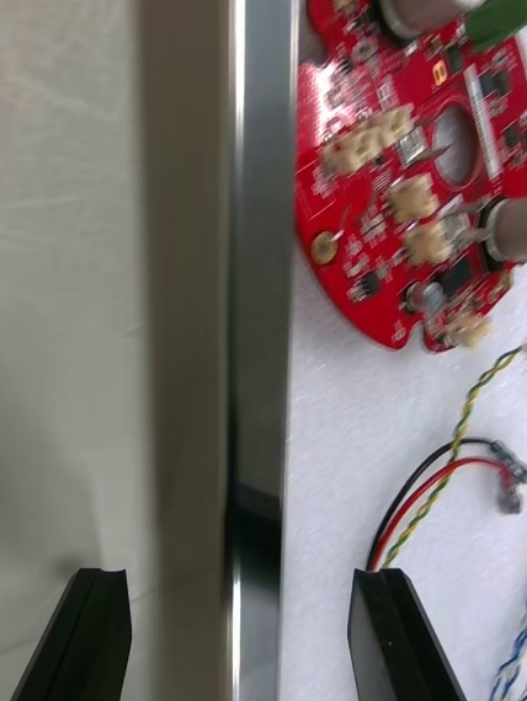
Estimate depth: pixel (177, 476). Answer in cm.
11.4cm
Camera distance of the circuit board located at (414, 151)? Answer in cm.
10.8cm
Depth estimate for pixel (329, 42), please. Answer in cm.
9.3cm
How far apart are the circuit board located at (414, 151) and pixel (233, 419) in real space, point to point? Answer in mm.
71mm
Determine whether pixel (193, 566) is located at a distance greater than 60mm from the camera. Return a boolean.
True
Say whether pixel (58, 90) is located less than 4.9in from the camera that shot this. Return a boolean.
True
